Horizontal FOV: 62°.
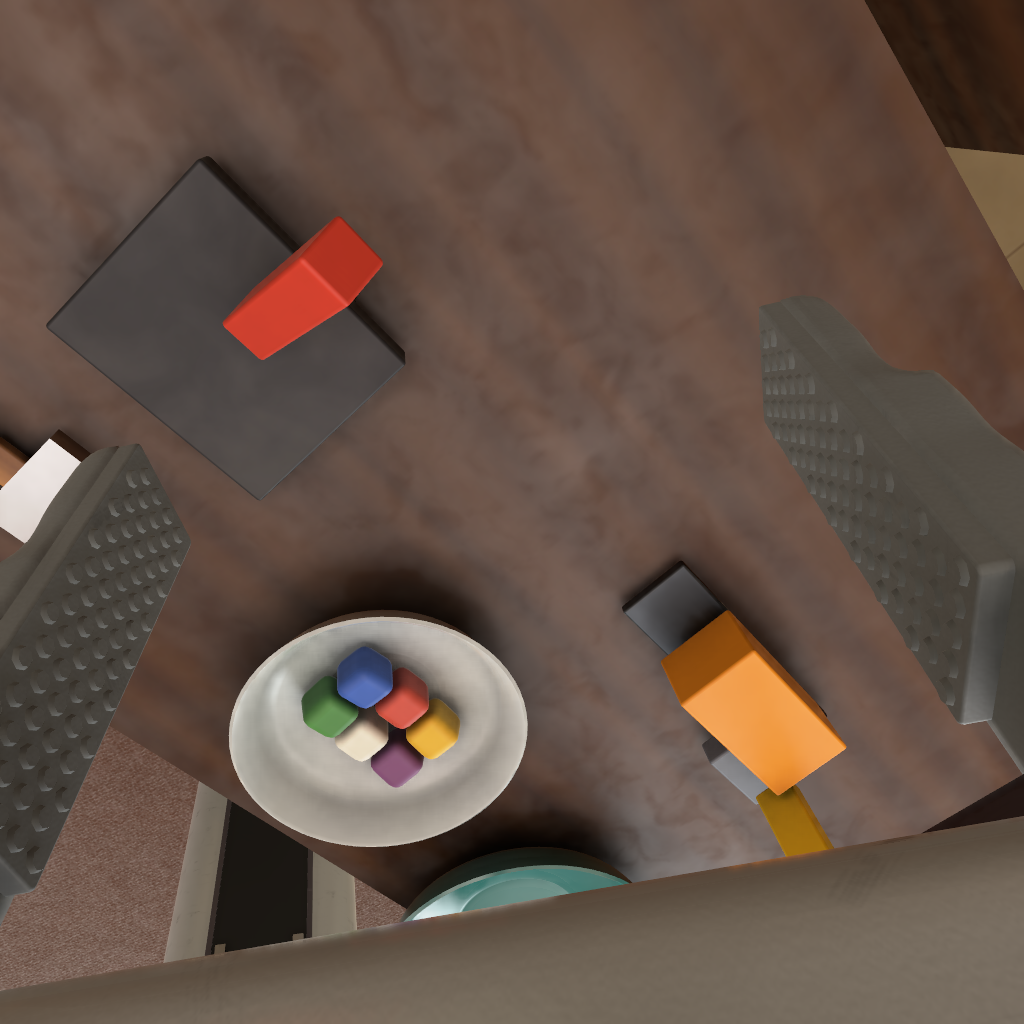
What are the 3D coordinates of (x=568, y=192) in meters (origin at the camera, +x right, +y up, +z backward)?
(0.029, 0.163, -0.431)

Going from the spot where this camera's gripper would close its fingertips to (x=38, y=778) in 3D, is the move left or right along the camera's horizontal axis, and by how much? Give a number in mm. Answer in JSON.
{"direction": "left", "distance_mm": 48}

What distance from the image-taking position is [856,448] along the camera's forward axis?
0.333ft

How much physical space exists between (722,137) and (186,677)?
1.446 ft

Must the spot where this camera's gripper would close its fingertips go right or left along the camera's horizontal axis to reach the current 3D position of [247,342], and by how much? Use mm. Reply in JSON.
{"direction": "left", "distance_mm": 109}

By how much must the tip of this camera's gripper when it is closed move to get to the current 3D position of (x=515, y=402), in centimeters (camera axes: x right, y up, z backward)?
(1.2, 4.8, -33.2)

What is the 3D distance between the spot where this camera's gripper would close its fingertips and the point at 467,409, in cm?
33.3

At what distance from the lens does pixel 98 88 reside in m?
0.384

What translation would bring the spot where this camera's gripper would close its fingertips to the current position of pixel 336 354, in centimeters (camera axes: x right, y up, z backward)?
(-7.8, 6.5, -27.4)

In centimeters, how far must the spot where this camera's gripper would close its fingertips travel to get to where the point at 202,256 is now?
29.8

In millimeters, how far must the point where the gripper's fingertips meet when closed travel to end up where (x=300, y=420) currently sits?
305

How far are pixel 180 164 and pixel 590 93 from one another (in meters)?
0.200

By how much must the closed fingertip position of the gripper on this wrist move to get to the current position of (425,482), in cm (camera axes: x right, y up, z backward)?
(-4.1, 0.4, -34.7)

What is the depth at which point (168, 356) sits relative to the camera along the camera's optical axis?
1.341 feet

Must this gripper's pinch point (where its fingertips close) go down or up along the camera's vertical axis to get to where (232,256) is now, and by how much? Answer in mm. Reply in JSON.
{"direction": "up", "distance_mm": 105}

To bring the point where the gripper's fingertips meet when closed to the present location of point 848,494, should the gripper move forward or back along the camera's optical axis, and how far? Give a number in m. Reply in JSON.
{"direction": "back", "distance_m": 0.035}

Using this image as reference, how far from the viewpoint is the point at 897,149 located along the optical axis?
0.442 m

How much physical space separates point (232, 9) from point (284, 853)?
36.38 inches

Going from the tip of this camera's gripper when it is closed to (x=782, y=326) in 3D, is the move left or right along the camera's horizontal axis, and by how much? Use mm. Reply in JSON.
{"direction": "right", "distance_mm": 50}

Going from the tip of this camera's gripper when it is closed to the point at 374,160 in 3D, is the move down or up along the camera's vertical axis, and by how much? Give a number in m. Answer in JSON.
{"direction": "up", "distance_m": 0.158}
